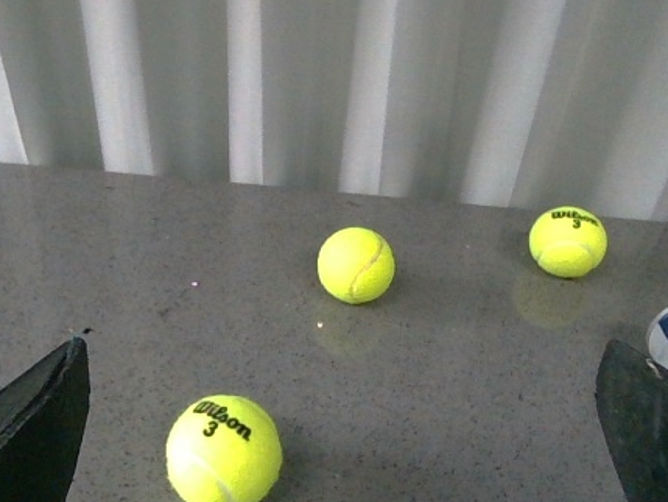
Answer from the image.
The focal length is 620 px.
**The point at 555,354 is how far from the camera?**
52.7 cm

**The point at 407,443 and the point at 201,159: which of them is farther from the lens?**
the point at 201,159

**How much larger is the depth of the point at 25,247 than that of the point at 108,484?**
20.9 cm

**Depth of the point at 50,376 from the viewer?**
8.4 cm

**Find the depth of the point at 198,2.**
63.7 cm

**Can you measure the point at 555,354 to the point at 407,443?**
16.6 cm

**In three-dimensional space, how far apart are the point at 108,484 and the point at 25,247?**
30.5 cm

